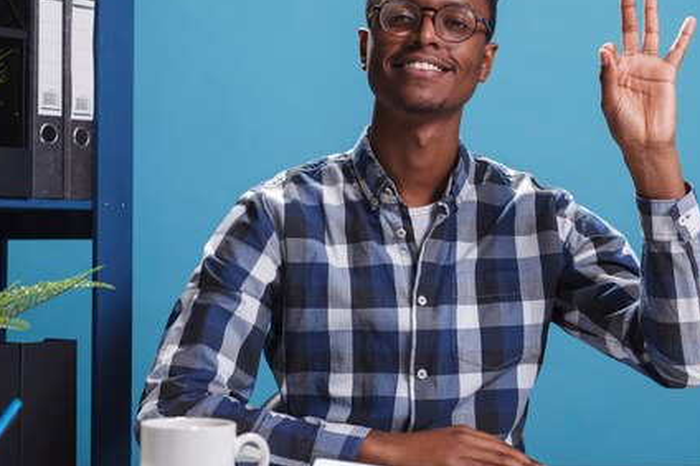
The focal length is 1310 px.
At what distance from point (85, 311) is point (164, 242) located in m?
0.24

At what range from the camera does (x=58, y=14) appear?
2.19m

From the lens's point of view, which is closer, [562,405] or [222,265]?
[222,265]

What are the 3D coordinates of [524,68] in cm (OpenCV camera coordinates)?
(44, -41, 328)

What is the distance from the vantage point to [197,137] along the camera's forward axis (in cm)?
305

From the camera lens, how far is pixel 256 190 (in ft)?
6.56

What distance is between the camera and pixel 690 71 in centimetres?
336

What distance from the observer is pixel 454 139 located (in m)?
2.06

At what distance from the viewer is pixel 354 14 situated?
315 cm

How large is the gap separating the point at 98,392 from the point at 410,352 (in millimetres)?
549

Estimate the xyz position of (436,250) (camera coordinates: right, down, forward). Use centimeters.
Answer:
(13, 3, 198)

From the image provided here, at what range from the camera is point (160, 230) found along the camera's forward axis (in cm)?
303

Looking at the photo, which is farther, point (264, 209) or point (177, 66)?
point (177, 66)

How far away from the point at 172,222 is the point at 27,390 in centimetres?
101

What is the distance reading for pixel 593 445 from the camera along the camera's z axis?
326cm

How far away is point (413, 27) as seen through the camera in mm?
1997

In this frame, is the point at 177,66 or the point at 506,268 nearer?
the point at 506,268

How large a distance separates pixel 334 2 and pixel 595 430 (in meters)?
1.23

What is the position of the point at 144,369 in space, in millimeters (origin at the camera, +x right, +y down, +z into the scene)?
(-473, 314, 3044)

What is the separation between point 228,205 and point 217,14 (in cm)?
45

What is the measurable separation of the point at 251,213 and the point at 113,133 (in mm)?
372
